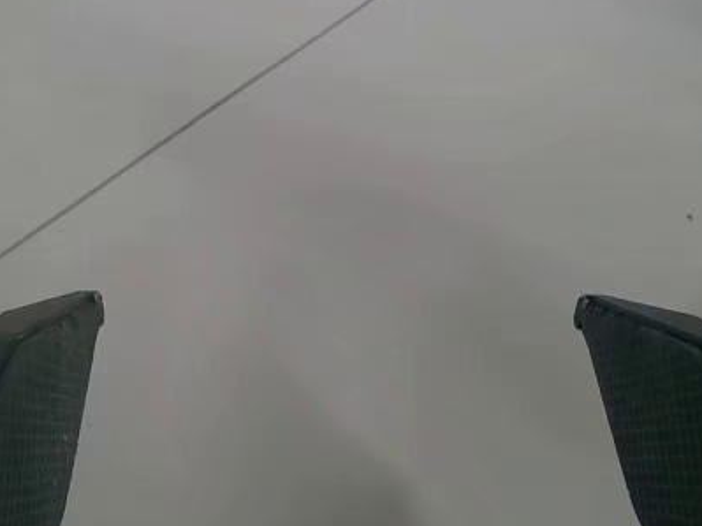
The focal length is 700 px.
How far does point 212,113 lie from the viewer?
0.22 meters

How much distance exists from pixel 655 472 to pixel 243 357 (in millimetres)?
92

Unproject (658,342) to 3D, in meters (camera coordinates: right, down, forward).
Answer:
(0.036, 0.009, 0.085)

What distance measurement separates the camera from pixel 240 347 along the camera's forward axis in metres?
0.16

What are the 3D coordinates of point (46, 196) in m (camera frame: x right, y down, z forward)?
(-0.091, -0.020, 0.201)

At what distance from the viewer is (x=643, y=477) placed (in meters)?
0.09

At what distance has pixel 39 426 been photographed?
0.07 meters

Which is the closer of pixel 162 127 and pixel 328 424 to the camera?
pixel 328 424

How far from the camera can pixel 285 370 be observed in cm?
15.3

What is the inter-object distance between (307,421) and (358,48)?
0.14 meters

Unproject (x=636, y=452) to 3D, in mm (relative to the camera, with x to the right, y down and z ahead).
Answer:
(36, 24, 91)

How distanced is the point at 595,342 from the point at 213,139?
14.1cm

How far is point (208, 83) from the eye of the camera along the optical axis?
8.97 inches

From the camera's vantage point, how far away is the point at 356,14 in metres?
0.25

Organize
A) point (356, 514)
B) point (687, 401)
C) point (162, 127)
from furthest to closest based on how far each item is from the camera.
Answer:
point (162, 127)
point (356, 514)
point (687, 401)

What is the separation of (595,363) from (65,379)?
7.3 centimetres

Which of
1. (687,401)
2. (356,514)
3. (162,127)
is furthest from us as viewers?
(162,127)

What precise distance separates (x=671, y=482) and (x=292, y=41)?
19.5 centimetres

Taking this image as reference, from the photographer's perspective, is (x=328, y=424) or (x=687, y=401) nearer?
(x=687, y=401)

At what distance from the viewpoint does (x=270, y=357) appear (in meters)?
0.15

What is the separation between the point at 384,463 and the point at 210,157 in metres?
0.11

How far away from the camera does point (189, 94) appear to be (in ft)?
0.74
